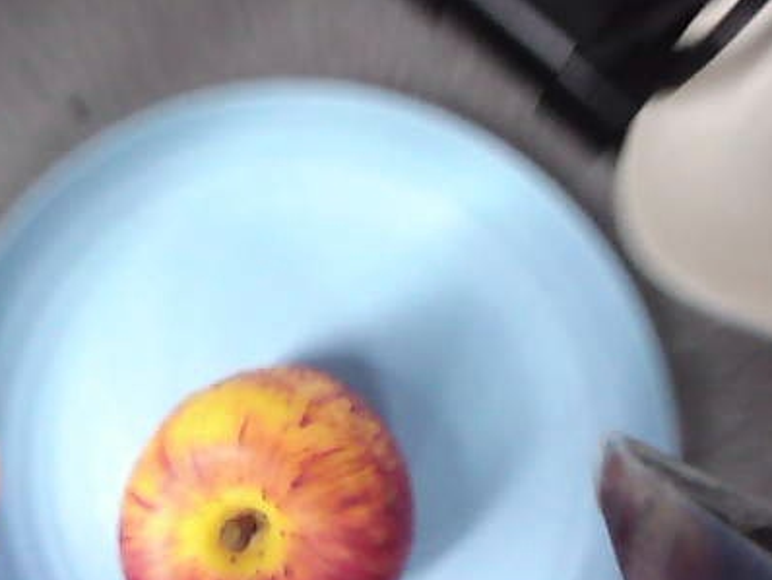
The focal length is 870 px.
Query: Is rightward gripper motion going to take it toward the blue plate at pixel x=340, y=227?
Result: yes
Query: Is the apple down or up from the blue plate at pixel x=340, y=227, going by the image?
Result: down
